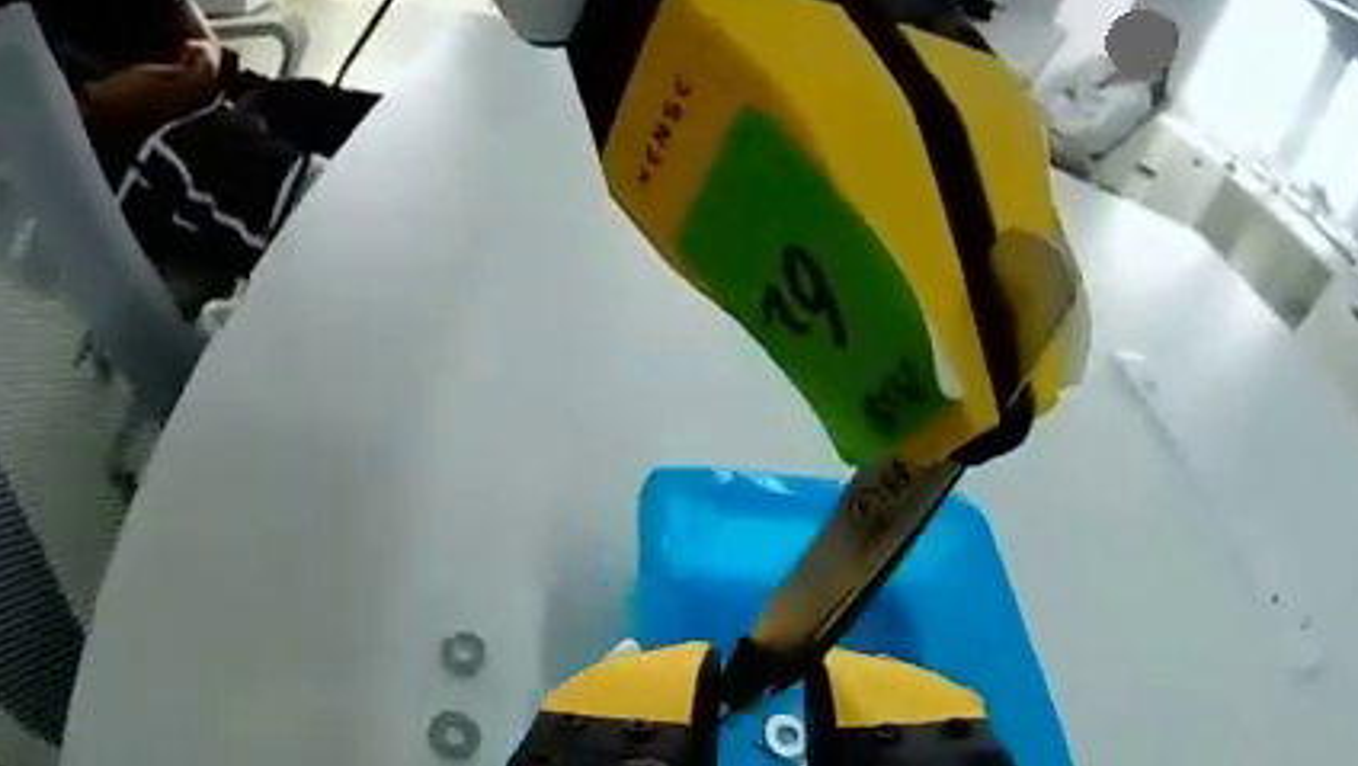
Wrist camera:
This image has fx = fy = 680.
Estimate how far the green sticker near (773,241) lies from the washer near (779,732) in the physical scene.
A) 103 millimetres B) 182 millimetres C) 59 millimetres
Answer:
B)
Next: overall length of the green sticker near (773,241).
A) 29 millimetres B) 45 millimetres C) 69 millimetres D) 107 millimetres
Answer:
A)
Need depth of the washer near (779,732) from the camera.
A) 896 millimetres B) 409 millimetres C) 186 millimetres
Answer:
C)
